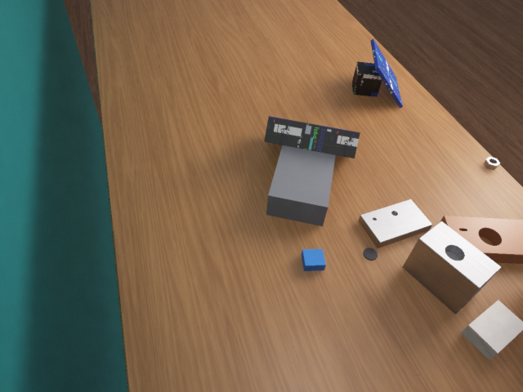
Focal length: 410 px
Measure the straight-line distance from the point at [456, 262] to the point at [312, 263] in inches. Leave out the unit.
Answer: 6.6
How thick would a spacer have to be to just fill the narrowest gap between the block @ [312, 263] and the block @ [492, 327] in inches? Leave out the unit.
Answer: 6.8
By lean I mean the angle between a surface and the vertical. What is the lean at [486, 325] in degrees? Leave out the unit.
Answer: 90
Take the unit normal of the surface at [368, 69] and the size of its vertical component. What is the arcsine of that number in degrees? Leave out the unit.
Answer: 90
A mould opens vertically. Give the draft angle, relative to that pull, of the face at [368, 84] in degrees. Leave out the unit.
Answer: 0
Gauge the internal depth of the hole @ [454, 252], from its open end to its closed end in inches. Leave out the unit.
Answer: 0.6
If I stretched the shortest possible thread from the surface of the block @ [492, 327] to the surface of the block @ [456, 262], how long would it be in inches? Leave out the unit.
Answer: 0.7
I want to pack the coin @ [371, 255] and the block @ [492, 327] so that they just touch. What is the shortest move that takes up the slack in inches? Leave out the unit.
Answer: 5.1
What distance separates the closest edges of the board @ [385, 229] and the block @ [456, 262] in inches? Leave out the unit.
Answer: 1.0
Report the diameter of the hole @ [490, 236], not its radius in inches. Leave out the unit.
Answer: 1.2
